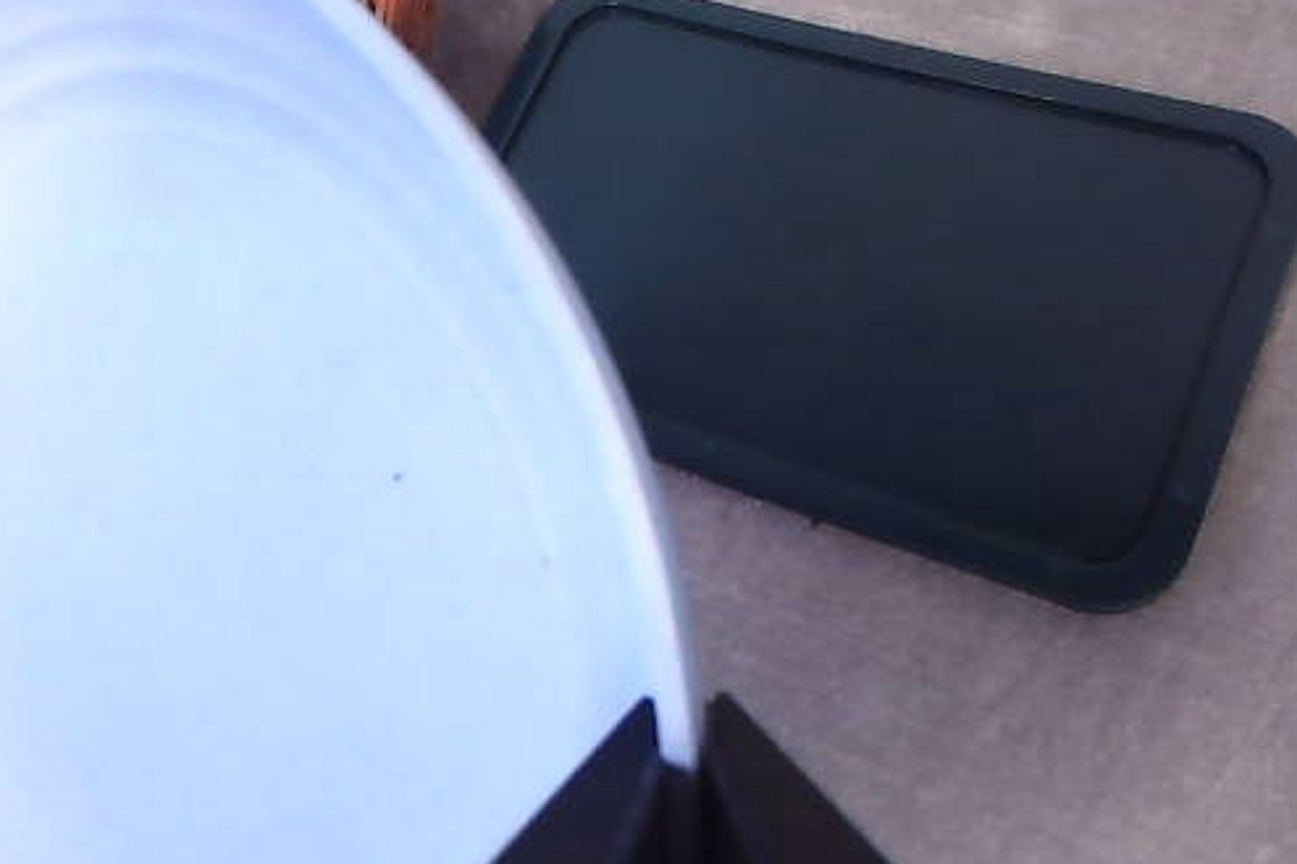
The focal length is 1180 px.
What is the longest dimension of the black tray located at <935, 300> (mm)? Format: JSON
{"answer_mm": 267}
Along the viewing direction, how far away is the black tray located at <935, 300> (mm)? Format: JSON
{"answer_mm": 373}
